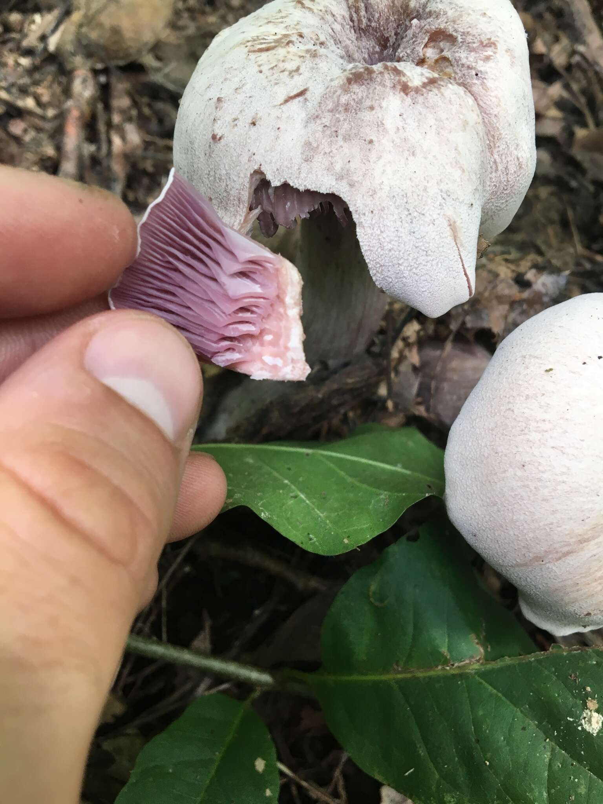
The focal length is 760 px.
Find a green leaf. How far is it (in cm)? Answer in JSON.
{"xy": [332, 485], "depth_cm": 15.1}
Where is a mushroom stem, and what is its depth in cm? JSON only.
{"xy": [330, 288], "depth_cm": 17.1}
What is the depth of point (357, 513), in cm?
14.4
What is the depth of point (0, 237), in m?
0.123
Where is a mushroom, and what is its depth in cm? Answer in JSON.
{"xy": [214, 286], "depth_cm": 12.6}
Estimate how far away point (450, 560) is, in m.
0.151
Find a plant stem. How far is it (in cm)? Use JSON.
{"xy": [214, 665], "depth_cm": 14.8}
